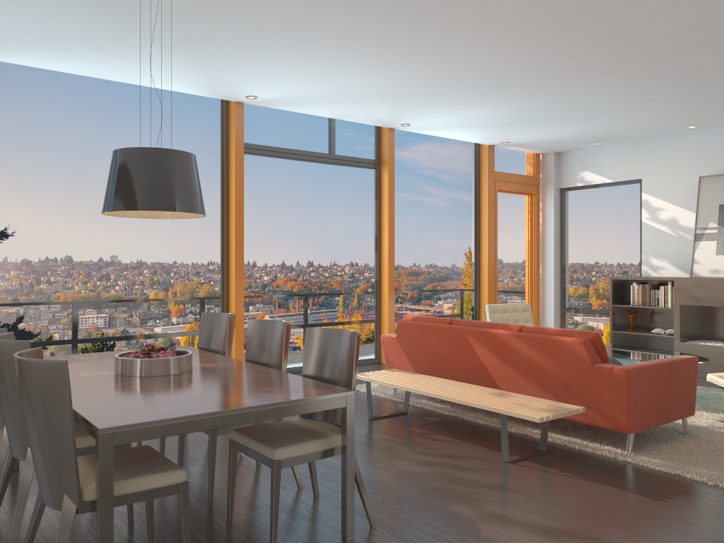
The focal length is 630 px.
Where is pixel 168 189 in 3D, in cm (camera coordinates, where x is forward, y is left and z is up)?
(336, 104, 41)

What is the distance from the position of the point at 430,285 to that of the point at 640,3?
523cm

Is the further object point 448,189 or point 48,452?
point 448,189

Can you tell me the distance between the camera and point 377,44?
5187 millimetres

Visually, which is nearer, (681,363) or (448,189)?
(681,363)

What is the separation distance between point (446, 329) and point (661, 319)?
15.5 ft

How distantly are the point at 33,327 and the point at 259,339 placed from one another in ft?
10.3

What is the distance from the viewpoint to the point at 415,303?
350 inches

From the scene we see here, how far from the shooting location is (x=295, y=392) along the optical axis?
9.79 feet

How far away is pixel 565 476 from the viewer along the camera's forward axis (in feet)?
12.8

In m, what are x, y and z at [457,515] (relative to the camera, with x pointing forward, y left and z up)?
(3.30, -0.50, -1.31)

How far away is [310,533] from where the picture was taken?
307 centimetres

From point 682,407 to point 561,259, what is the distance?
580 centimetres

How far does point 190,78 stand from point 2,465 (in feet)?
13.1

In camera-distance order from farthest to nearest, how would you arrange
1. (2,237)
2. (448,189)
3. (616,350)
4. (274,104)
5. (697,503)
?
(448,189), (274,104), (616,350), (2,237), (697,503)

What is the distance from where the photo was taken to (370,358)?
8.38 meters

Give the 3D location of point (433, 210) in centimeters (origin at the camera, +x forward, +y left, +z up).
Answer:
(910, -104, 81)

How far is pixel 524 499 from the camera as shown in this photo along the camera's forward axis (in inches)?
139

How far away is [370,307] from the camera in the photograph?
8.40 metres

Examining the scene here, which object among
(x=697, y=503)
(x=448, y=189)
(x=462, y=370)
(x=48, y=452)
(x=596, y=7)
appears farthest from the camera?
(x=448, y=189)

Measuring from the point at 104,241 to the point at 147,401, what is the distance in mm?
4040

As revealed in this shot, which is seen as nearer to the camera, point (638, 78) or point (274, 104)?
point (638, 78)

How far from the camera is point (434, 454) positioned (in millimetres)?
4366
